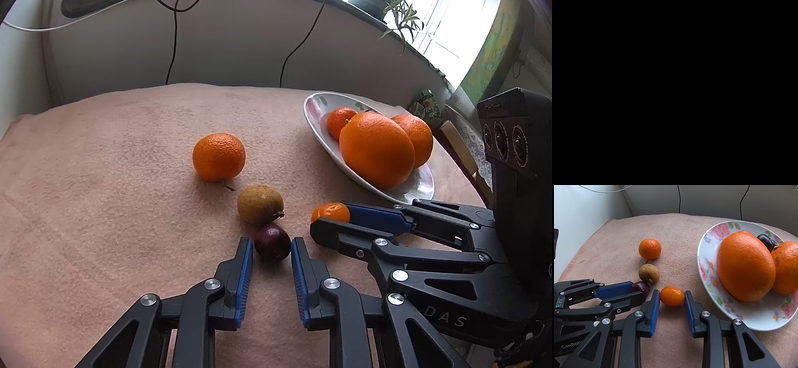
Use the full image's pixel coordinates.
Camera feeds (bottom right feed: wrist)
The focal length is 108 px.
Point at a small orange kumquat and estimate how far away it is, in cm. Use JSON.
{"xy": [672, 296], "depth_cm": 11.0}
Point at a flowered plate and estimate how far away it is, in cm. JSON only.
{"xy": [707, 260], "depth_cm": 12.6}
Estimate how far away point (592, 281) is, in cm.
13.0
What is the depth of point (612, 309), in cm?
8.9
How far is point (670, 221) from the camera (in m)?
0.242
